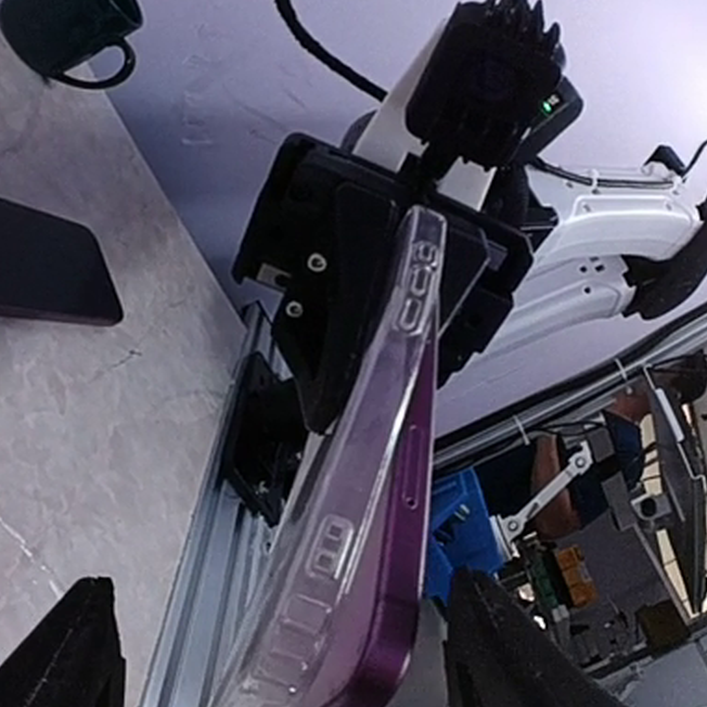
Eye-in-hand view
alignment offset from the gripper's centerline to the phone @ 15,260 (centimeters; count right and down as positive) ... [-13.8, 4.9]
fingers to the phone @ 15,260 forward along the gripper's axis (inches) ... 9.5
